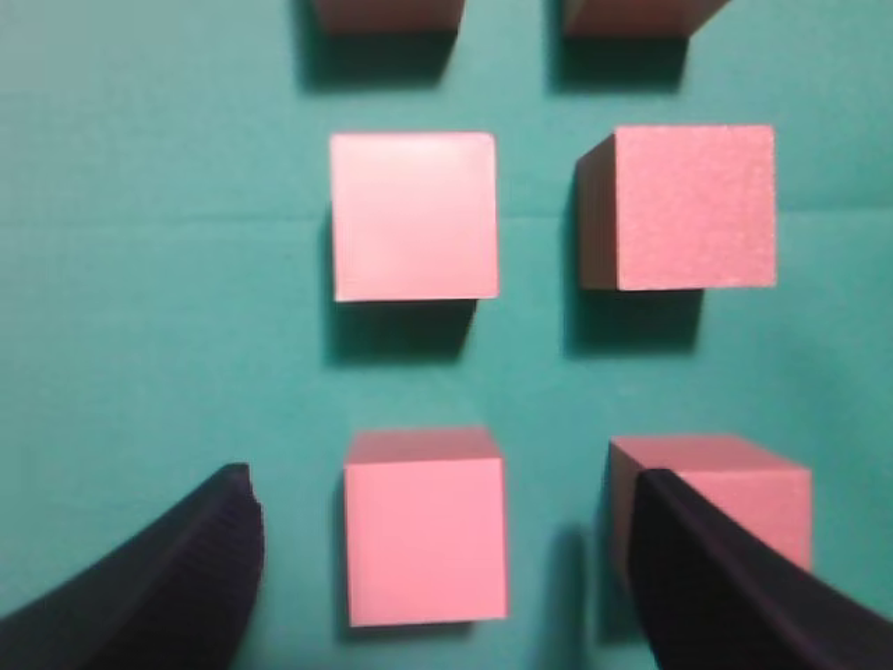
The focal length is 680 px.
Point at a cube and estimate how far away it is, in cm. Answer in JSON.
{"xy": [423, 489], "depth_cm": 12.6}
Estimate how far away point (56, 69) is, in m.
0.151
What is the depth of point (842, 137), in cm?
16.0
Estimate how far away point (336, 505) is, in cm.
15.6
